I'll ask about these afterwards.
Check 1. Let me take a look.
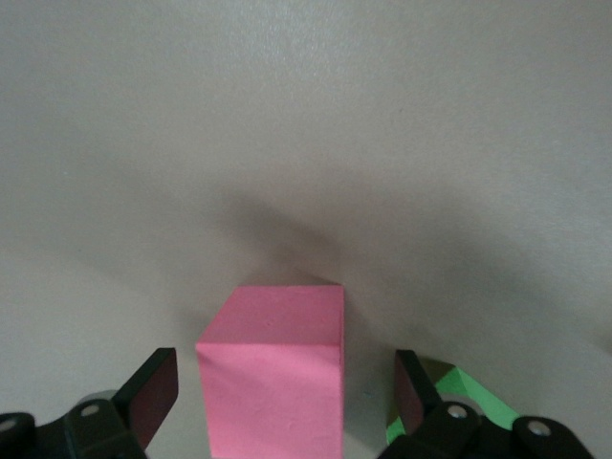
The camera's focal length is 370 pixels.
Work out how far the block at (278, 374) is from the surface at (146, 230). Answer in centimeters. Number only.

11.2

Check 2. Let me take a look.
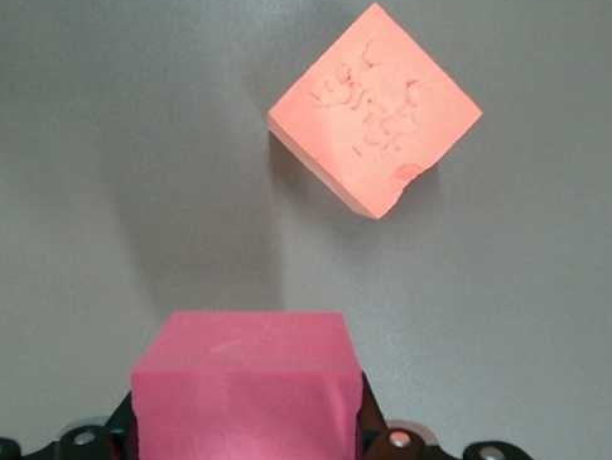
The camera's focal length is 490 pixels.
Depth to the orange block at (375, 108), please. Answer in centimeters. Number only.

19.4

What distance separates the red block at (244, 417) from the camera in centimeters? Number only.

12.2

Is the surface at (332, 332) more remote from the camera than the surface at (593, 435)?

No

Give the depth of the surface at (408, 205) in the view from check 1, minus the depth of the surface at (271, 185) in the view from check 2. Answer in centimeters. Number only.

-6.4

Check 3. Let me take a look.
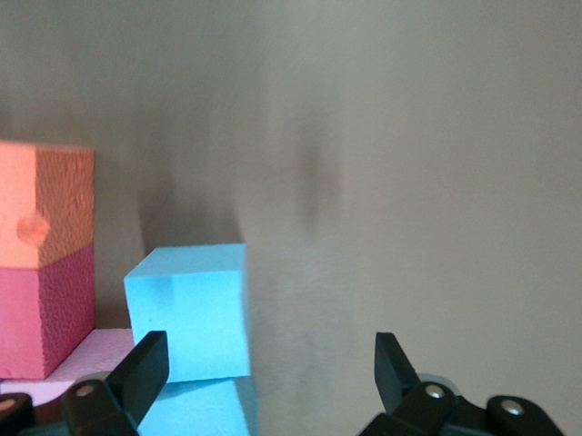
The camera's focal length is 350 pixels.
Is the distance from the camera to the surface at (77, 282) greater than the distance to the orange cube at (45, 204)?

Yes

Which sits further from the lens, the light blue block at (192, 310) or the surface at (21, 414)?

light blue block at (192, 310)

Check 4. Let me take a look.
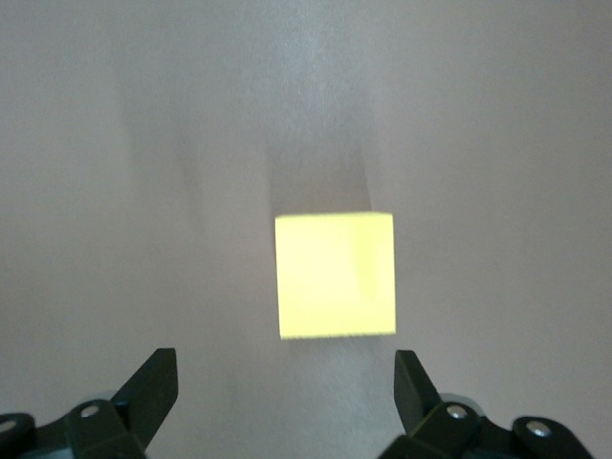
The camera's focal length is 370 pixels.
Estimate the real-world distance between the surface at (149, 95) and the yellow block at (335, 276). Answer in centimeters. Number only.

17.0

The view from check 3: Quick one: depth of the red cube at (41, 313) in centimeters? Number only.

17.4

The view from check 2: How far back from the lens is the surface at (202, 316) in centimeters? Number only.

17.2

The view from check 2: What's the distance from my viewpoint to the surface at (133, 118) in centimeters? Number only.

24.1

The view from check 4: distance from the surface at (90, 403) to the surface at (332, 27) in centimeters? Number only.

23.7

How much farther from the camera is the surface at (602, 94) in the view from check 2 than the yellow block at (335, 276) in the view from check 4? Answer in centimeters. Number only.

6.3

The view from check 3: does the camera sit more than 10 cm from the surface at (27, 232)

Yes

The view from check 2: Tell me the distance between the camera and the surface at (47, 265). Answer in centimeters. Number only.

24.5

